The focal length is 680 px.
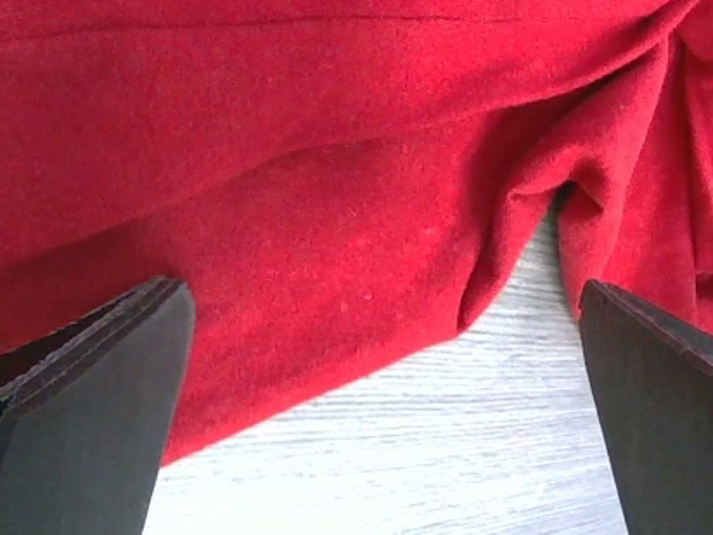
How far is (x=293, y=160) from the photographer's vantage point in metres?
0.161

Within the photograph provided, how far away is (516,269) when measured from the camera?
228 mm

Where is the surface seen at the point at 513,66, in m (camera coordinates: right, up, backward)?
(0.042, 0.054, -0.177)

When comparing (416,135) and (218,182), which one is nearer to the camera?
(218,182)

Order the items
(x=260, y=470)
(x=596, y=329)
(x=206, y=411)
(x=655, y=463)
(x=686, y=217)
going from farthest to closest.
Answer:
(x=686, y=217) → (x=260, y=470) → (x=206, y=411) → (x=596, y=329) → (x=655, y=463)

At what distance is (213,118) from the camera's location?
14.1cm

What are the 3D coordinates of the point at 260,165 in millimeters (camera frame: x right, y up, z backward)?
(-22, 23, -155)

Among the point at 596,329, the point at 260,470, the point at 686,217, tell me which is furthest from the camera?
the point at 686,217

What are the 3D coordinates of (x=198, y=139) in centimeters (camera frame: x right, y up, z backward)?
(-3.3, 2.7, -14.1)

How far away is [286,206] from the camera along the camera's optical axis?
0.164 metres

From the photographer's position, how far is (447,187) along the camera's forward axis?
0.192m

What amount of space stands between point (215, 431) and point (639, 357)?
0.346 ft

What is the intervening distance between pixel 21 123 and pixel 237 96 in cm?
4.1

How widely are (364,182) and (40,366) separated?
9.6 centimetres

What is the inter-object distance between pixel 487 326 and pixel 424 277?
4.3cm

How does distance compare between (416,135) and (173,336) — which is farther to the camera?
(416,135)

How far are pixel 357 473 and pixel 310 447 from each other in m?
0.024

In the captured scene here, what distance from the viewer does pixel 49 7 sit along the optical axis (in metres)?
0.121

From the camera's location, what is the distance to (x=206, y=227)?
154 mm

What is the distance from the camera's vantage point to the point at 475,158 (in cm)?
19.2

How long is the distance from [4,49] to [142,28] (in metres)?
0.024

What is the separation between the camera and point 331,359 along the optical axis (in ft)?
0.619

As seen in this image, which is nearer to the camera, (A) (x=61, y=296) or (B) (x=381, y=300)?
(A) (x=61, y=296)
